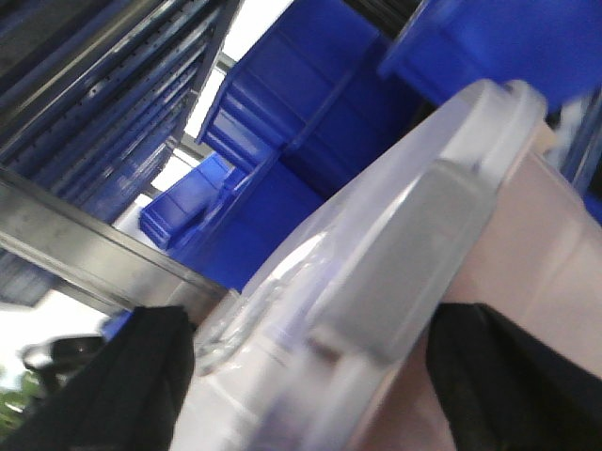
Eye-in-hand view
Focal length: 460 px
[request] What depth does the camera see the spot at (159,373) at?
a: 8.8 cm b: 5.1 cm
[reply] a
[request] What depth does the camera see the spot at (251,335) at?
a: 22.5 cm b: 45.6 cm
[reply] a
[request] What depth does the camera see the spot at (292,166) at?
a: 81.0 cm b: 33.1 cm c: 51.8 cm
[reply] a
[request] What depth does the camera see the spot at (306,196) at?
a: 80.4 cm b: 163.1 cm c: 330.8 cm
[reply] a
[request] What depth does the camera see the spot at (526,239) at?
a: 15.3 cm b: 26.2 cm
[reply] a
